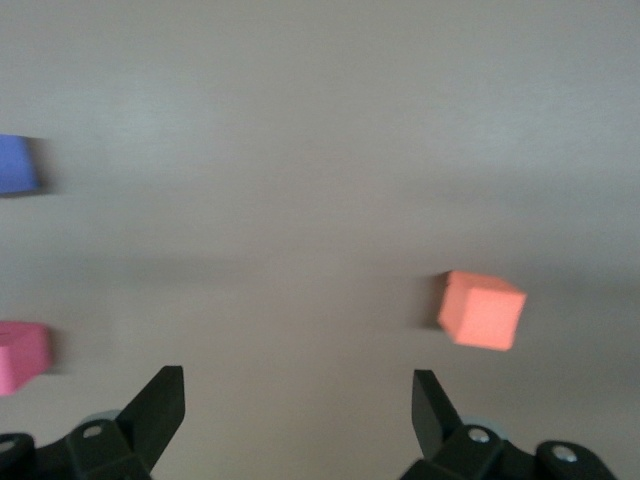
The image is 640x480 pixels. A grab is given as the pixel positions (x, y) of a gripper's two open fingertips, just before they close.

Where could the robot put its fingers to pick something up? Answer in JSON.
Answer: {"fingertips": [[446, 332], [507, 277]]}

